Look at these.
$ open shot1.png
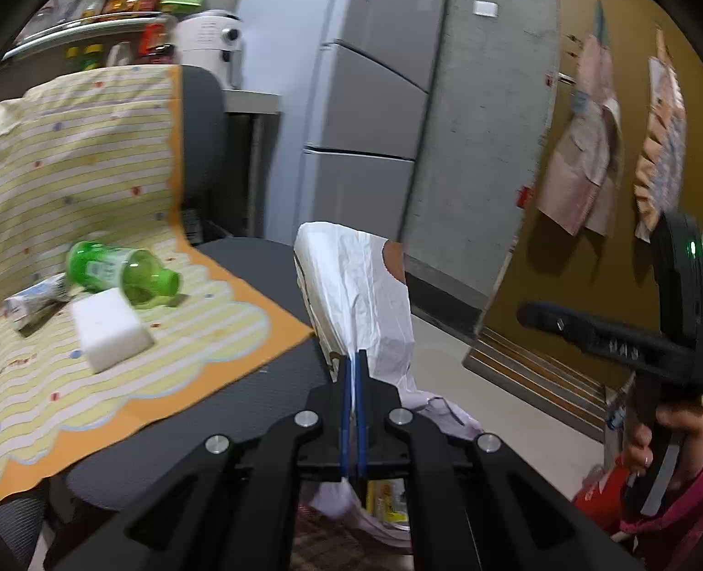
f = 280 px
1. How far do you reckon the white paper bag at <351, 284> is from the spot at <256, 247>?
My estimate is 32.7 cm.
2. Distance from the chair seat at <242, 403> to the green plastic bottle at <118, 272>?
Roughly 22.0 cm in a straight line.
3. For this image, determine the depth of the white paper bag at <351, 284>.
15.2 cm or so.
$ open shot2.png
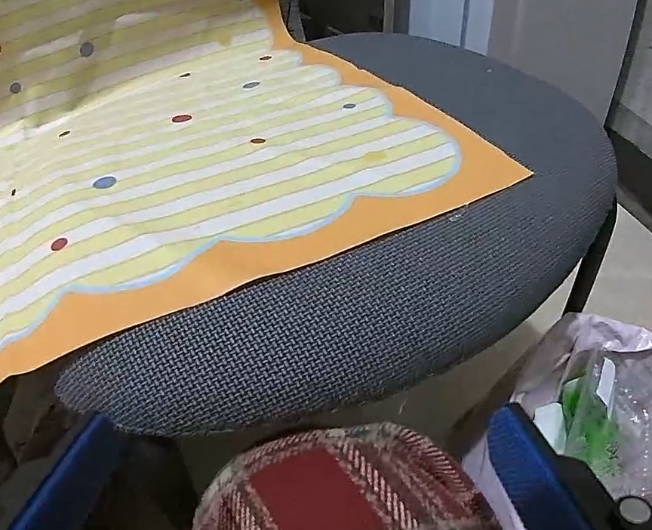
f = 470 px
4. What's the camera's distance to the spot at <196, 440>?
18.1 cm.
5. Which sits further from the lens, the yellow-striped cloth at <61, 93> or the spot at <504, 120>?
It's the yellow-striped cloth at <61, 93>.
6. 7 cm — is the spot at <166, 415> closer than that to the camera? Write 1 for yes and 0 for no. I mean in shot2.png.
0
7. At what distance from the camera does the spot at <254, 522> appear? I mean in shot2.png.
Somewhere near 15.7 cm.
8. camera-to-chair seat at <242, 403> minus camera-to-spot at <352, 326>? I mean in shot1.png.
The gap is 6.0 cm.
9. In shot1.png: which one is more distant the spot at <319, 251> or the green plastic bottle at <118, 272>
The green plastic bottle at <118, 272> lies farther out.
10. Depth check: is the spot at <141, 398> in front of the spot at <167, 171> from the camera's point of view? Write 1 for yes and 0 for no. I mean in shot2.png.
1
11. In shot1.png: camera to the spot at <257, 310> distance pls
Close to 29.5 cm.
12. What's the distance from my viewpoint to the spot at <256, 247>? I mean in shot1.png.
I'd say 43.4 cm.
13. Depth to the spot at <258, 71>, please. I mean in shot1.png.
60.2 cm, roughly.
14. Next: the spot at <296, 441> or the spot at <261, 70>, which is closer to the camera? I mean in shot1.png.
Pretty sure it's the spot at <296, 441>.
